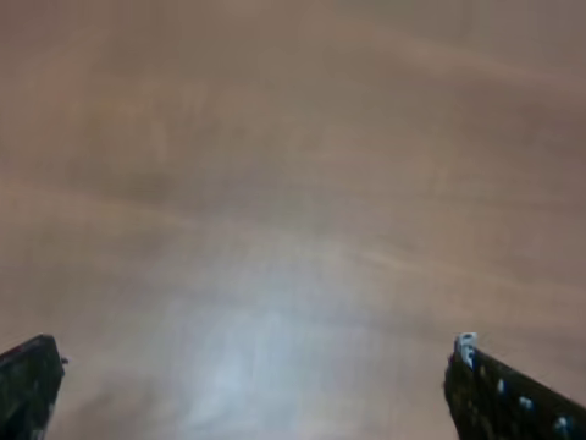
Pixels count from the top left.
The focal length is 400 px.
the depth at point (425, 249)? (in cm) Format: JSON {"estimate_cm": 42.0}
Which is nearer to the camera, would you say: point (235, 126) or point (325, 317)? Format: JSON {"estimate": "point (325, 317)"}
Depth check: is point (337, 247) in front of point (392, 421) from the camera's point of view? Format: JSON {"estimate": false}
Point (3, 51) is how far from point (325, 317)? (in cm) Format: JSON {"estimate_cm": 41.9}
Is the separation between point (528, 298) and the camera under 90 cm? Format: JSON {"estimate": true}
